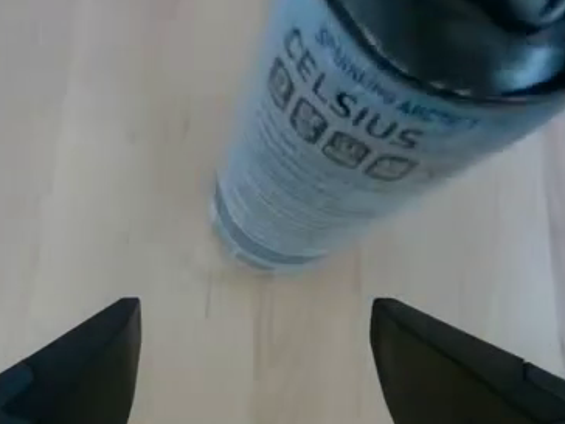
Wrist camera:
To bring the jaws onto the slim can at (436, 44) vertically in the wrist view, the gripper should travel 2.2 inches up.
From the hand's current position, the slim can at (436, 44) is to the right.
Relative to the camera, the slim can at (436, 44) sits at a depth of 3.1 inches.
